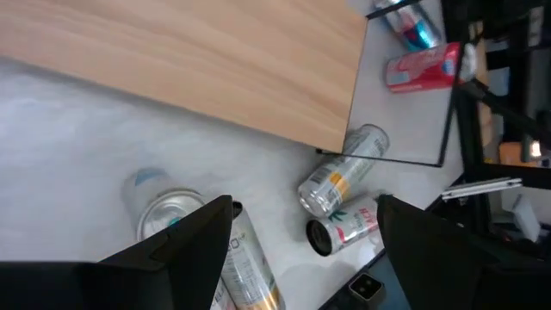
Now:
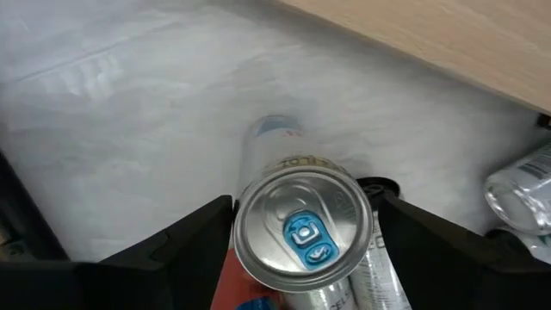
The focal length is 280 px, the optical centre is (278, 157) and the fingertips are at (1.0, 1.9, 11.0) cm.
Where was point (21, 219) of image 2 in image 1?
out of view
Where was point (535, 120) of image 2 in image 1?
[315, 150]
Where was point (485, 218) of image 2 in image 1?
[304, 214]
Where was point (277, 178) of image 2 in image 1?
[156, 204]
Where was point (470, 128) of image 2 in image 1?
[280, 160]
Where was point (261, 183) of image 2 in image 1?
[149, 208]
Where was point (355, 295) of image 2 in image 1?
[228, 290]
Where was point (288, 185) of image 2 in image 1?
[163, 205]
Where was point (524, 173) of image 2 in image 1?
[312, 182]
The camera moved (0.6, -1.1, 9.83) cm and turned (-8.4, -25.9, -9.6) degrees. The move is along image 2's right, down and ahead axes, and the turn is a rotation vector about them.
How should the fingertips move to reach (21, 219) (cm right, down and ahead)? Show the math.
Match in image 1: out of view, so can't triangulate
Estimated depth: about 21.4 cm
Right of the camera: about -19.9 cm
Down from the camera: about 4.8 cm
Offset = (right, down, depth) - fingertips = (-19.9, 4.8, 21.4) - (1.0, 1.9, 11.0) = (-20.9, 2.9, 10.4) cm
Would closing now pinch that exact spot? no
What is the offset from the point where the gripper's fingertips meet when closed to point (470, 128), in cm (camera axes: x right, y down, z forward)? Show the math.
Match in image 1: (280, 160)
Lens distortion: small
Without the rotation = (280, 160) rotated by (8.4, 25.9, 9.6) degrees = (420, 128)
Shift in x = 420 - 470 = -50 px
Pixels from centre = 420 - 278 = 142 px
Depth = (focal length * move right - pixels from centre * move ahead) / shift = (280 * 0.6 - 142 * 9.83) / (-50) = (168 - 1395.86) / (-50) = -1227.86 / (-50) = 24.6 cm
Right of the camera: about 17.1 cm
Down from the camera: about -2.6 cm
Offset = (right, down, depth) - fingertips = (17.1, -2.6, 24.6) - (1.0, 1.9, 11.0) = (16.1, -4.5, 13.6) cm
Would closing now pinch that exact spot? no
